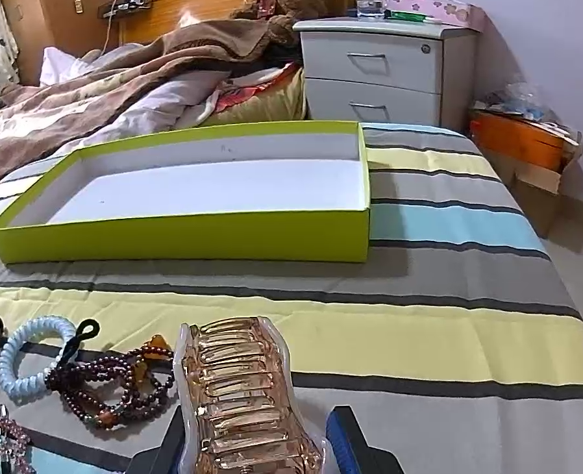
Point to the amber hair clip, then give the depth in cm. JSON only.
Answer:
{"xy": [250, 441], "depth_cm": 8.7}

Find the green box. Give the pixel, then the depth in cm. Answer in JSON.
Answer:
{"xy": [192, 236], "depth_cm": 22.5}

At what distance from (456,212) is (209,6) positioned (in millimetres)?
1795

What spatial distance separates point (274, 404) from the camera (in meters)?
0.097

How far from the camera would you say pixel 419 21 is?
3.346 ft

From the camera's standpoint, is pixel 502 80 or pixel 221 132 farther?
pixel 502 80

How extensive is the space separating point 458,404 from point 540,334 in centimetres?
6.5

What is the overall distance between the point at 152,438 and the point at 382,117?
39.75 inches

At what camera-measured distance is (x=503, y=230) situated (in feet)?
0.795

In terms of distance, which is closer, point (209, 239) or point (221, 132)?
point (209, 239)

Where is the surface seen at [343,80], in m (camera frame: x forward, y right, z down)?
(1.017, 0.143, -0.425)

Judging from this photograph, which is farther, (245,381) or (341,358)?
(341,358)

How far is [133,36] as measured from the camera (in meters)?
1.966

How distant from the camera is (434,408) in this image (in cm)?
14.2

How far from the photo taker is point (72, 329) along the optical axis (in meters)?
0.186

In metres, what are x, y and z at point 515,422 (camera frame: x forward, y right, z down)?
(0.131, 0.094, 0.069)

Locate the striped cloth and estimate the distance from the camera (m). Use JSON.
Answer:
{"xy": [426, 337], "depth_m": 0.174}

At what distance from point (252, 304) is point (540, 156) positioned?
112.1 cm

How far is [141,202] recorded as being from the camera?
0.998 feet

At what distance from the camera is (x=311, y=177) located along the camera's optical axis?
31.3cm
